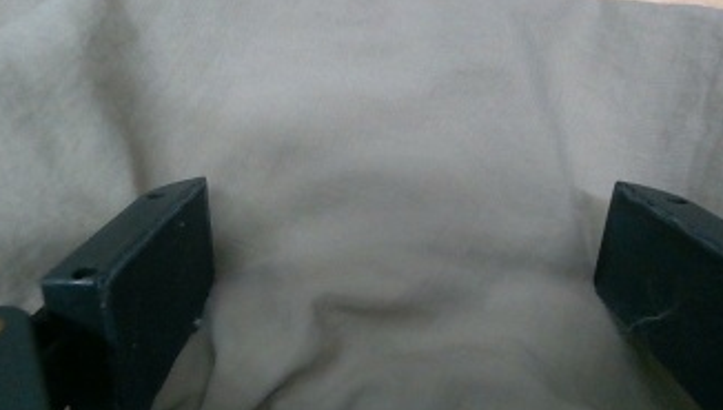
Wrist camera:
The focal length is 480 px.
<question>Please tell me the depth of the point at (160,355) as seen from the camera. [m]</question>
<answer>That's 0.074 metres.</answer>
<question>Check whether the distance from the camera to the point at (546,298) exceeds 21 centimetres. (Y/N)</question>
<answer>N.</answer>
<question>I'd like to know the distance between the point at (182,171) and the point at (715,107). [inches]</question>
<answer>About 4.4 inches apart.</answer>
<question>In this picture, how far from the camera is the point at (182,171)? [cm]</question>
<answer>I'd estimate 9.5 centimetres.</answer>
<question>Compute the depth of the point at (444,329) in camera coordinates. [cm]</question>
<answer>The point at (444,329) sits about 8.9 centimetres away.</answer>
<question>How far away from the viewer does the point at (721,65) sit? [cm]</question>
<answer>I'd say 10.4 centimetres.</answer>
